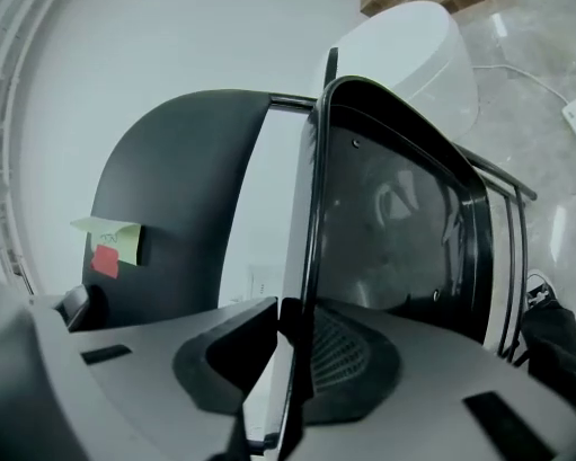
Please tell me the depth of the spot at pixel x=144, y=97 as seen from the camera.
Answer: Roughly 22.8 inches from the viewpoint.
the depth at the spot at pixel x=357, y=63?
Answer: Approximately 16.2 inches.
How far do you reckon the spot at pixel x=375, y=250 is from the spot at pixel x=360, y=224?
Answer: About 1.1 inches apart.
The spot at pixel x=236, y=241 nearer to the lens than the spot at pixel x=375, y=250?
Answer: No
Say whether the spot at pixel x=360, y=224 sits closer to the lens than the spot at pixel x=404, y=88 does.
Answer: Yes
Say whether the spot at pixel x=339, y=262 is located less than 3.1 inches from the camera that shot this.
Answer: No
